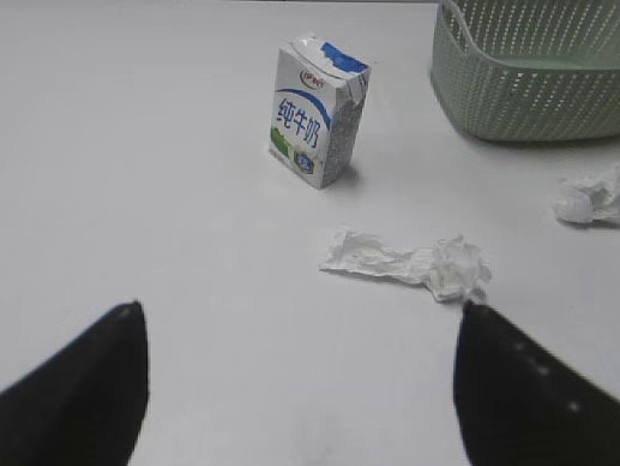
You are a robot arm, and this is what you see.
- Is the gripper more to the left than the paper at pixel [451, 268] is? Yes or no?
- Yes.
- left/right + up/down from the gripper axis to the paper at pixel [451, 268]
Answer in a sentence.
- The gripper should go 4.0 inches to the right and 4.4 inches down.
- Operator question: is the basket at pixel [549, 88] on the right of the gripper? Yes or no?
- Yes.
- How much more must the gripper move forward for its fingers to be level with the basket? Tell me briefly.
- Roughly 14.1 inches ahead of the tips.
